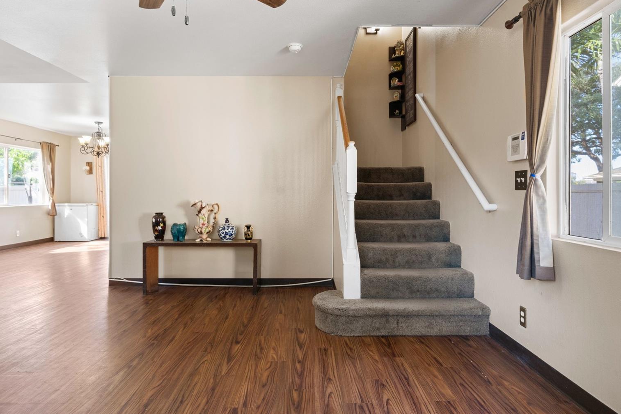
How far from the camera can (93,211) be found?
8522 mm

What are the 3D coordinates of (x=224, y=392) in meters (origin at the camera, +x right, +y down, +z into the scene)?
(-0.47, 1.02, 1.88)

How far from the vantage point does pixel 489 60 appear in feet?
8.56

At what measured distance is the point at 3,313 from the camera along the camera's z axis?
126 inches

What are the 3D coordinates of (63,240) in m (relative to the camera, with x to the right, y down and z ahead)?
(-5.86, 0.80, 8.25)

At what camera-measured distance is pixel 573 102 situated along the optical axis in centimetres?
192

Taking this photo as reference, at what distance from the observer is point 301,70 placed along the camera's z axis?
403cm

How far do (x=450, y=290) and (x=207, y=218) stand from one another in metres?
2.78

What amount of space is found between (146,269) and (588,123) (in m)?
4.13

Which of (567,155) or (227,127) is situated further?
(227,127)

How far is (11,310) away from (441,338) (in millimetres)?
3860

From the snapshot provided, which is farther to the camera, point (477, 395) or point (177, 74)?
point (177, 74)

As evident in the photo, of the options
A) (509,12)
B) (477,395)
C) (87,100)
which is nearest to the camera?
(477,395)

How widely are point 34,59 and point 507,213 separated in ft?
15.6

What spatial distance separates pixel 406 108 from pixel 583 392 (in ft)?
12.7

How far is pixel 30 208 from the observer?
7.58m

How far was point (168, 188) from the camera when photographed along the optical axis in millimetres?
4263

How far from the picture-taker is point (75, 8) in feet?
8.81

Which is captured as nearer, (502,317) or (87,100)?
(502,317)

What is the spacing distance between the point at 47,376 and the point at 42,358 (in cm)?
32

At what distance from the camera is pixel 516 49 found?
2.26 m

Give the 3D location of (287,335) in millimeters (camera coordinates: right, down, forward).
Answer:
(-178, 1000, 2664)

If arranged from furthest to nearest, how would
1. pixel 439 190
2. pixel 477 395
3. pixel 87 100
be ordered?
pixel 87 100, pixel 439 190, pixel 477 395
